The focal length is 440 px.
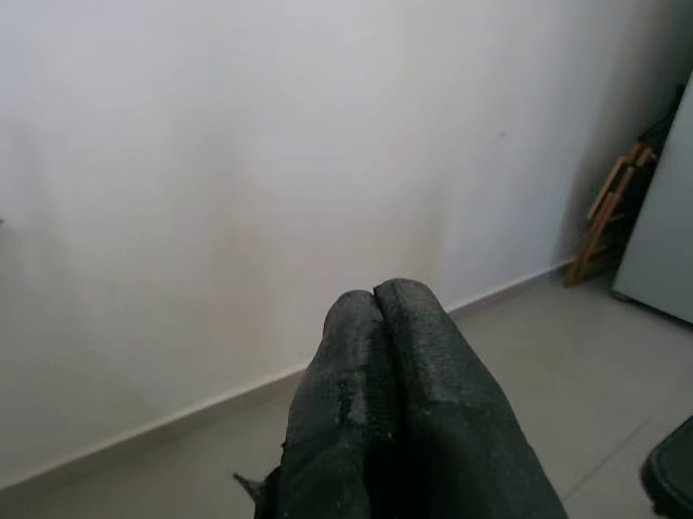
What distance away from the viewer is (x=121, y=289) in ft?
2.547

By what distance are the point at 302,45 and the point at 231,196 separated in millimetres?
293

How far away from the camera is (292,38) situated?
2.487 feet

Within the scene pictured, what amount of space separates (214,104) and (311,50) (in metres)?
0.196

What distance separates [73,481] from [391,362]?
3.424ft

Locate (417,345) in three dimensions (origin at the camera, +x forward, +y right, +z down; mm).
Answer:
(70, 11, 13)

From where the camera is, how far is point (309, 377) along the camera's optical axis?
0.246ft

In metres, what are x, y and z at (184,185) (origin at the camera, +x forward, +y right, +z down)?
(0.761, -0.285, -0.130)

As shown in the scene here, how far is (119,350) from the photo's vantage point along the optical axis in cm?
81.5

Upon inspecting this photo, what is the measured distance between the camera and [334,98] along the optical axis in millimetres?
836

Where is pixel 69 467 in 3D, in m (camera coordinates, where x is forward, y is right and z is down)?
(0.845, -0.535, 0.396)

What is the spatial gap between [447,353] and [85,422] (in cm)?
97.0

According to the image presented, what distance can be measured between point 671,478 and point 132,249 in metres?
0.856

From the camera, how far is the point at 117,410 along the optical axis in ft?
2.830

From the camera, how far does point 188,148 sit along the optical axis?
0.745 meters

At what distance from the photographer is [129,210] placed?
2.417ft

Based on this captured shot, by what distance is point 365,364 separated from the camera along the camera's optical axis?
0.069 m

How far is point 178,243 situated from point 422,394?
2.620 feet
